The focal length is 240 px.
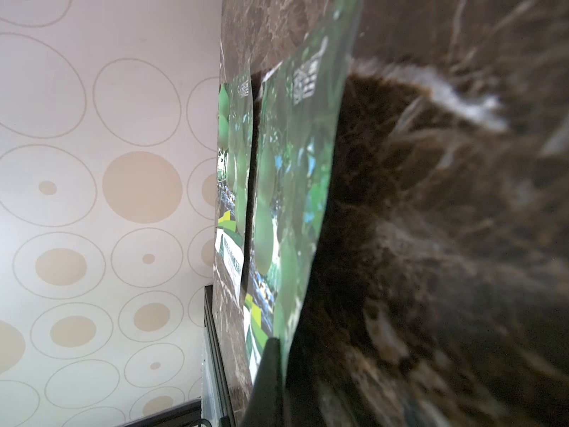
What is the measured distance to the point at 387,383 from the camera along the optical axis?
6.9cm

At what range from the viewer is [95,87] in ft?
0.990

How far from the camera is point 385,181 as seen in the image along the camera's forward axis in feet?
0.220

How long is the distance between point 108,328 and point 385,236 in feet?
1.652

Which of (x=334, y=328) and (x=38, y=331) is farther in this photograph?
(x=38, y=331)

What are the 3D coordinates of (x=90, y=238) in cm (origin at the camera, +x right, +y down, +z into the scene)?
(-28.9, 3.5, 35.2)

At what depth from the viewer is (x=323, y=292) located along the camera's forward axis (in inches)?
3.79

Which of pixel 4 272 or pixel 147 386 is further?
pixel 147 386

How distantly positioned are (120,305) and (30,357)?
138 millimetres

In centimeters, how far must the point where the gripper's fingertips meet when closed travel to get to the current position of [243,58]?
19.7

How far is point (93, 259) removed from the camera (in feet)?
1.187

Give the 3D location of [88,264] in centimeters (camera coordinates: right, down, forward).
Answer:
(-29.9, 7.3, 36.1)

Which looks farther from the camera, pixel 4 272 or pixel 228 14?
pixel 4 272

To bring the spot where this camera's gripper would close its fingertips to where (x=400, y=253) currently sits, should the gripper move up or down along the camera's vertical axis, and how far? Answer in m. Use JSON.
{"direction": "up", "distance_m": 0.040}

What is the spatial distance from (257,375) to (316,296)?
3.8cm

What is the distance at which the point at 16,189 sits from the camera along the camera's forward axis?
11.83 inches

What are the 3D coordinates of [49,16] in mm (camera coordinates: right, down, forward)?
(-267, -209, 267)

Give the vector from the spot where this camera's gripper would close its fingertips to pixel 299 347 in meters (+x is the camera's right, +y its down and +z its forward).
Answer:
(0.008, 0.010, 0.021)

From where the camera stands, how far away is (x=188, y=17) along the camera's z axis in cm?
31.9

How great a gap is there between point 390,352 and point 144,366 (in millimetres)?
546

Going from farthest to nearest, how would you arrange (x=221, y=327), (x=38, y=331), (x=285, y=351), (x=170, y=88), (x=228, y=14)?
(x=38, y=331)
(x=170, y=88)
(x=221, y=327)
(x=228, y=14)
(x=285, y=351)

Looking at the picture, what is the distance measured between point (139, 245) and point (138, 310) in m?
0.116

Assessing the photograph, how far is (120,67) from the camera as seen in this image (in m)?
0.306

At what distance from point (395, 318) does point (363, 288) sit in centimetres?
1.2

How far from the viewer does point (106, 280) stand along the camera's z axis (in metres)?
0.380

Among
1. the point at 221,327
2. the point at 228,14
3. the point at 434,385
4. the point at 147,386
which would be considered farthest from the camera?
the point at 147,386

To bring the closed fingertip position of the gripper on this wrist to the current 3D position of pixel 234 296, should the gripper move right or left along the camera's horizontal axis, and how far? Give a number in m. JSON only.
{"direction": "left", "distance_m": 0.050}
